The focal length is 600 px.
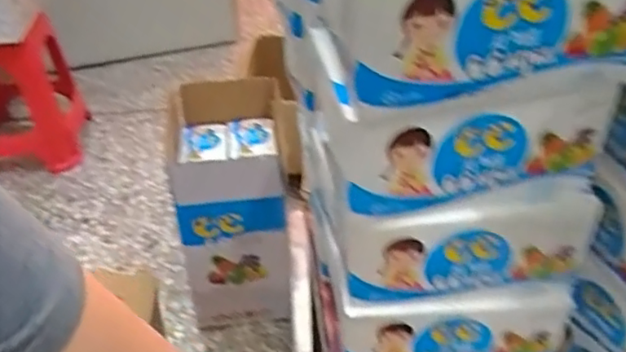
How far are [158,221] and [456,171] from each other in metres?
1.385

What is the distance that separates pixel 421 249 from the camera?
33.4 centimetres

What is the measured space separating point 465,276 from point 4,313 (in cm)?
24.0

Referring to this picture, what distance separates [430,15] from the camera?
24.8 centimetres

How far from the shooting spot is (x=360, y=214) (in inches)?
12.56

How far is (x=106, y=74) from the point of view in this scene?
7.452ft

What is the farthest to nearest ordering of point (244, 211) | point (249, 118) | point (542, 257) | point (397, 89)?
point (249, 118) → point (244, 211) → point (542, 257) → point (397, 89)

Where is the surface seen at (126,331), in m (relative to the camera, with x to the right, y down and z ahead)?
(-0.105, 0.088, 0.339)

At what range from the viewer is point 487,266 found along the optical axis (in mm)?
347

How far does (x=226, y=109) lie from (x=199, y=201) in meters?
0.303

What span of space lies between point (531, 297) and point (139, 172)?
155.7cm

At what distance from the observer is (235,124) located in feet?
4.287

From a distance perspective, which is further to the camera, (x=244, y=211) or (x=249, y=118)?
(x=249, y=118)

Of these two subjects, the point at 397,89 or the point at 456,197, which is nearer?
the point at 397,89

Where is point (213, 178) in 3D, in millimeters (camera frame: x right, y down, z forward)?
(-185, 4, 1112)

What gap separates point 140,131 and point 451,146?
1736 millimetres

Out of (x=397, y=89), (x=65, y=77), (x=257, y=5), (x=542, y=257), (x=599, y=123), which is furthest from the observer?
(x=257, y=5)

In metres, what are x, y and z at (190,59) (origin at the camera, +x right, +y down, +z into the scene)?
(-0.460, -0.435, 2.248)

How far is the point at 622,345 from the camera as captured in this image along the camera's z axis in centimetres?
38.8

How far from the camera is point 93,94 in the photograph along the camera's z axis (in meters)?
2.141

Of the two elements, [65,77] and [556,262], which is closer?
[556,262]

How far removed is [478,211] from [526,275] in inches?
2.39

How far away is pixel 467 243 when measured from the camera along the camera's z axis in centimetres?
33.6
